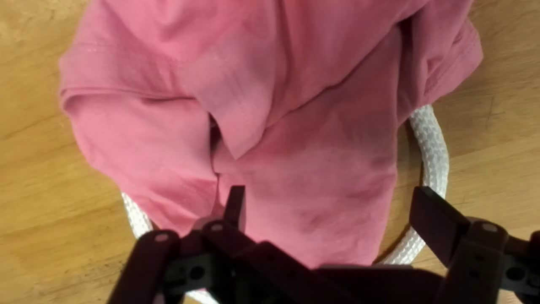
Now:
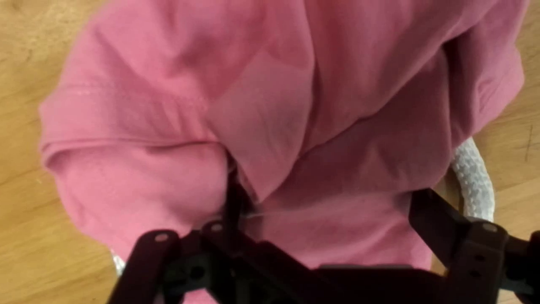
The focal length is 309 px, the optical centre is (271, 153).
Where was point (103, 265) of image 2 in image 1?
[115, 199]
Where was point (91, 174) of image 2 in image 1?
[102, 117]
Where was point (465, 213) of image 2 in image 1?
[425, 173]
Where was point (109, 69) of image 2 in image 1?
[115, 30]
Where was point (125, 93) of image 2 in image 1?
[128, 51]
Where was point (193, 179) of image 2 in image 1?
[183, 125]
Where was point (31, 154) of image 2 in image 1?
[54, 101]
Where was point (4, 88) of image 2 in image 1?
[31, 42]
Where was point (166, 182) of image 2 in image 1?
[162, 127]
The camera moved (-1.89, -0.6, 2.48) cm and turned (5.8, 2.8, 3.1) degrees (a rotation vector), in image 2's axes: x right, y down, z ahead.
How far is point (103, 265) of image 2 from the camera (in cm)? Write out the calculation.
In image 1: (115, 199)
Lens distortion: small
With the camera's turn undone = (115, 199) rotated by (-5.8, -2.8, -3.1) degrees = (96, 243)
Parallax in y = 243 - 265 = -22 px
Pixels from centre = 243 - 153 = 90 px
Depth = (focal length * move down - pixels from centre * move ahead) / parallax = (309 * (-0.6) - 90 * 2.48) / (-22) = (-185.4 - 223.2) / (-22) = -408.6 / (-22) = 18.6 cm
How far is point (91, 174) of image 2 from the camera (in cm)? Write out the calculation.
In image 1: (102, 117)
Lens distortion: small
With the camera's turn undone = (102, 117) rotated by (-5.8, -2.8, -3.1) degrees = (82, 158)
Parallax in y = 158 - 174 = -16 px
Pixels from centre = 158 - 153 = 5 px
Depth = (focal length * move down - pixels from centre * move ahead) / parallax = (309 * (-0.6) - 5 * 2.48) / (-16) = (-185.4 - 12.4) / (-16) = -197.8 / (-16) = 12.4 cm
